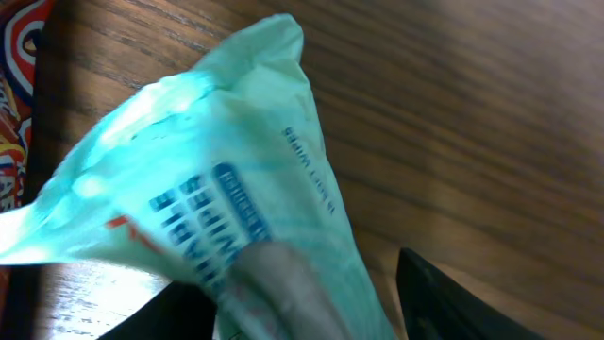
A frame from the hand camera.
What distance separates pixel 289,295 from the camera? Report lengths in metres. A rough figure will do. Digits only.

0.07

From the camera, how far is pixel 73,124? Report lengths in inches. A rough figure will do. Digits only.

3

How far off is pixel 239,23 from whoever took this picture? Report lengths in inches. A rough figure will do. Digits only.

4

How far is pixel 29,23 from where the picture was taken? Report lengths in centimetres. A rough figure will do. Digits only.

8

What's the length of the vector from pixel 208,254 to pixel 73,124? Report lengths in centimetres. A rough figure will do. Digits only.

6

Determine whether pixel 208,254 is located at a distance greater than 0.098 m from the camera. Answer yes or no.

No.

